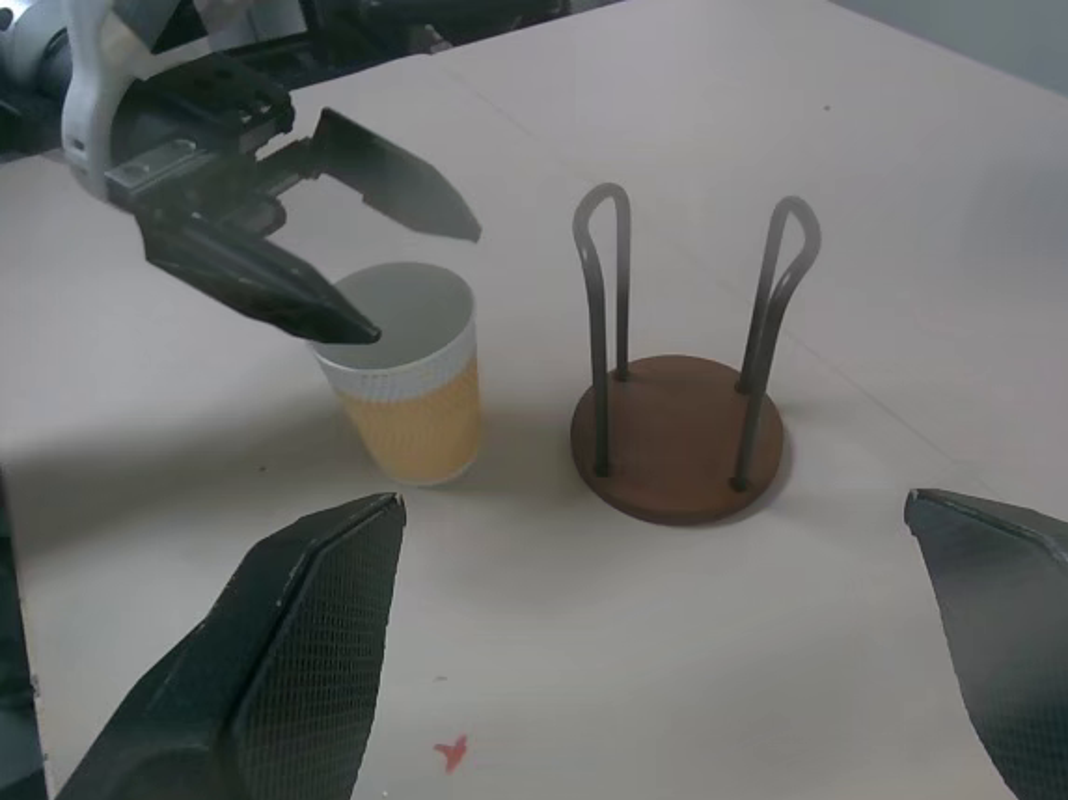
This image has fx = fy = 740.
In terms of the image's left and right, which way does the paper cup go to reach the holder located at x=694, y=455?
right
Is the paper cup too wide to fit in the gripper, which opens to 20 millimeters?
Yes
